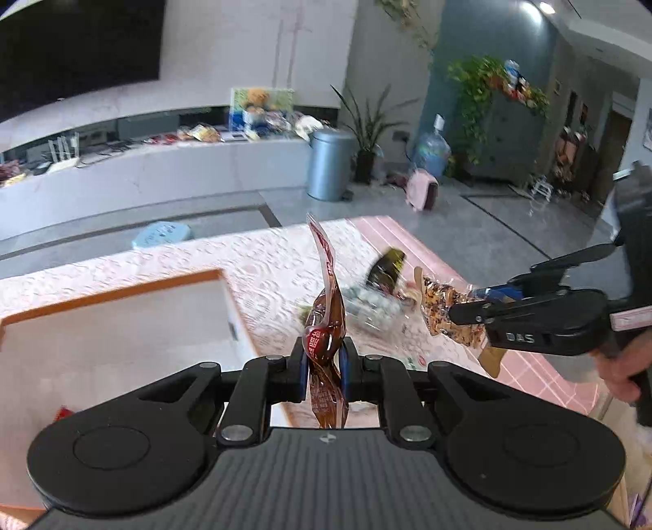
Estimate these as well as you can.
Input: Roughly how far is the dark red snack packet @ (326, 322) from the long counter @ (163, 171) in the actual scene, in m?
Output: 1.63
Input: If I'm looking through this camera, how far away is the open orange cardboard box @ (122, 292), in m?
Output: 0.26
Input: Give me the range from the camera to the surface at (340, 87). In m, please.
Output: 1.78
